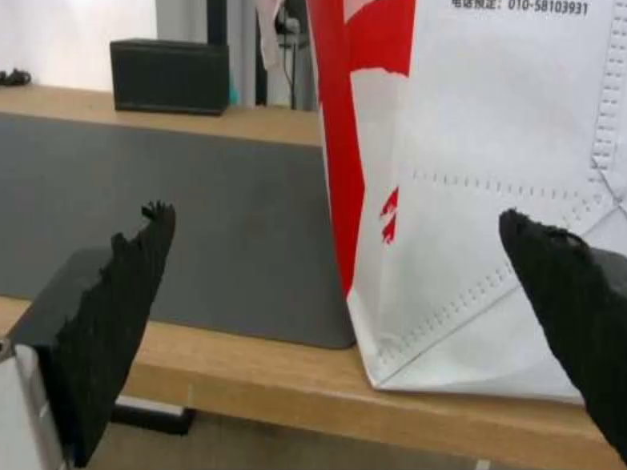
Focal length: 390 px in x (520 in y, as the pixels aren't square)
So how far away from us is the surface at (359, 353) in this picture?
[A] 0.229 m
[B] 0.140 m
A

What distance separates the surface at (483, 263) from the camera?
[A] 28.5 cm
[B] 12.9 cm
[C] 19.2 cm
C

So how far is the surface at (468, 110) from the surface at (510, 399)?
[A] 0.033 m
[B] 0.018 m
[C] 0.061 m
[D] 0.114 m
D

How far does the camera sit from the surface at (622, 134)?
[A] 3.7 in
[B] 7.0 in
B

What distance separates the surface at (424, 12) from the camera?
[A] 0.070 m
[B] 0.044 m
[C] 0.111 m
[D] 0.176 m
D

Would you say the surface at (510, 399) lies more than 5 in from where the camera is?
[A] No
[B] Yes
B

